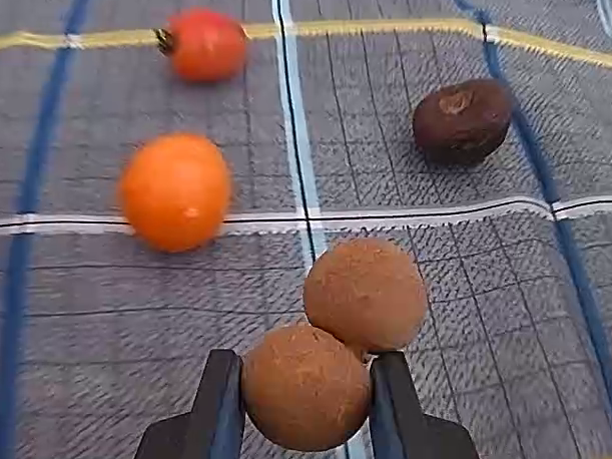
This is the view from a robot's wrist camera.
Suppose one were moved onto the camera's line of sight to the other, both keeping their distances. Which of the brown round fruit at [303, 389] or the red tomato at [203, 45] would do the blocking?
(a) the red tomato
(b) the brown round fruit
b

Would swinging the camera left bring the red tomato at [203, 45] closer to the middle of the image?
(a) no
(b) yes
b

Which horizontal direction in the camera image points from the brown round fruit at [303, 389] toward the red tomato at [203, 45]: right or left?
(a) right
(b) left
b

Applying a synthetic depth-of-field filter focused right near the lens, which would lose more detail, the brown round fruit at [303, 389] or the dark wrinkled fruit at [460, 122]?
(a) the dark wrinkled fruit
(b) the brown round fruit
a

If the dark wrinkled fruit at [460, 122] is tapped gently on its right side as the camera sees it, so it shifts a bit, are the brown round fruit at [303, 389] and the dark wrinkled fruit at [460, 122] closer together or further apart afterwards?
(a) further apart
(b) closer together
b

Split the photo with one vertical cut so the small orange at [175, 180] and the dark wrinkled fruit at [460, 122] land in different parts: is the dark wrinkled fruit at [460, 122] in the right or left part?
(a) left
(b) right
b

